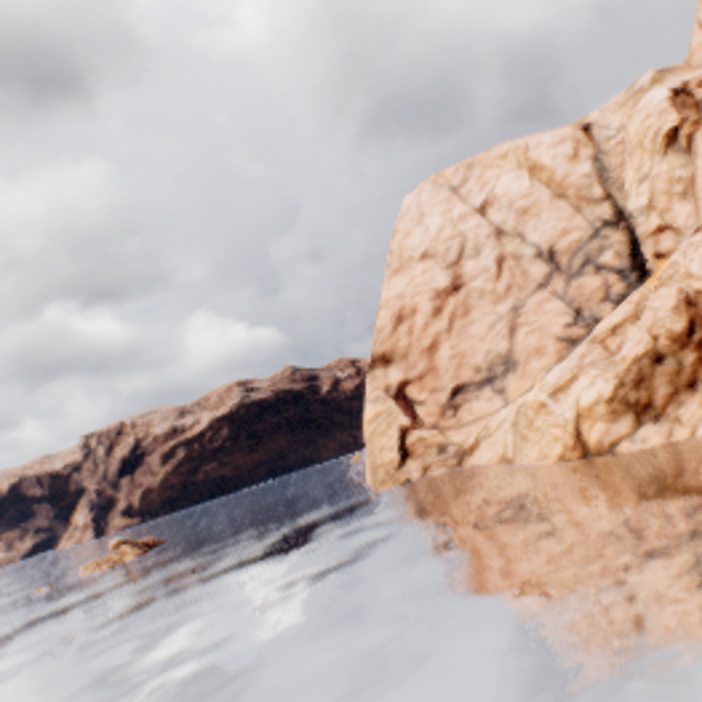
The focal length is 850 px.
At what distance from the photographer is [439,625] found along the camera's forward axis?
28623mm

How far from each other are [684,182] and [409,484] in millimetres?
30835

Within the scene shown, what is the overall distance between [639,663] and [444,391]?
58946 mm

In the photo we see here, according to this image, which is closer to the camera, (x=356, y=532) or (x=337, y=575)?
(x=337, y=575)

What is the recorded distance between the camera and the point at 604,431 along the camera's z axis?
51.0m

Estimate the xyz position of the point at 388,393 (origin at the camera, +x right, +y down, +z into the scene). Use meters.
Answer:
(3.65, 3.69, 80.03)

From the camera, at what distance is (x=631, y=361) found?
51.5 meters

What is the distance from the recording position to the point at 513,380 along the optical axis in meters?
75.9

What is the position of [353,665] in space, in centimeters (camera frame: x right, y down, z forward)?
(16, 976, 2770)

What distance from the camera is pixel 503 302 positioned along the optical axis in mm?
79165

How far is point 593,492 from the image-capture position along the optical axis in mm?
41246

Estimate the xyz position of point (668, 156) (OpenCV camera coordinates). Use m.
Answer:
(23.60, -14.56, 61.34)

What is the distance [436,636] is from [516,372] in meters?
50.3

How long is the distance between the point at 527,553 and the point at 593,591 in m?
7.39

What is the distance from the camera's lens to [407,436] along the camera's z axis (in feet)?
237

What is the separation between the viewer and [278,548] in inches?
2288

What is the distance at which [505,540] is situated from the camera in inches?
1478

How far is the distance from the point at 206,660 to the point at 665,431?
28515 mm

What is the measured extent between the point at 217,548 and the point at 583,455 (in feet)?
103
